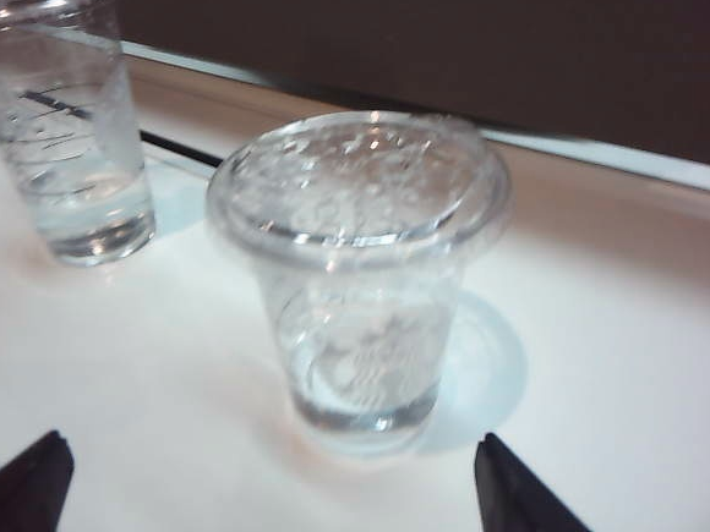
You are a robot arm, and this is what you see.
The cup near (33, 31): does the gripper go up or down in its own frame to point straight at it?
Up.
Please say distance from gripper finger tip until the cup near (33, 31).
23.3 cm.
